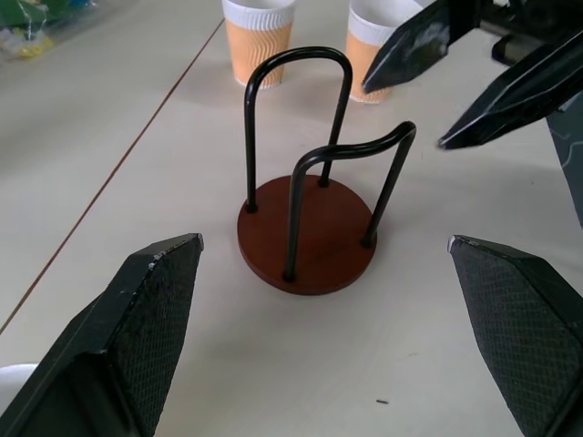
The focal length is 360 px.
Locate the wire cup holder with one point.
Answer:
(310, 223)

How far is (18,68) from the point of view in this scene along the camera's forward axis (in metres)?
0.339

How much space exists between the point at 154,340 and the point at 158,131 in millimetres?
277

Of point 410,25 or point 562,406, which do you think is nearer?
point 562,406

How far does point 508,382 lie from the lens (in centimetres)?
7.5

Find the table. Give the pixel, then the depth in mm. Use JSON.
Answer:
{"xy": [109, 164], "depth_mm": 288}

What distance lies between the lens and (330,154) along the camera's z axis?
147 millimetres

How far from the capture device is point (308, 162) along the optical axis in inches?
5.96

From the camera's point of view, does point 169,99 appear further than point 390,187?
Yes

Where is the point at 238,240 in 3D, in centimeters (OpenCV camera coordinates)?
(-3.7, 1.5, 25.2)

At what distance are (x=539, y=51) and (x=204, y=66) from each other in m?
0.319

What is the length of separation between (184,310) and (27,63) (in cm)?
38.7

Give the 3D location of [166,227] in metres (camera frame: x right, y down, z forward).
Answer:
(-0.090, 0.006, 0.259)

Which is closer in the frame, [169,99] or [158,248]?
[158,248]

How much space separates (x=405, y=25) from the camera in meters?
0.170

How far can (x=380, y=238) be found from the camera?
0.869ft

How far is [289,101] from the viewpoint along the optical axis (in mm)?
352

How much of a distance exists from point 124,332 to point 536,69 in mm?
149

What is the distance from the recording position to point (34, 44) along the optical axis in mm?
344
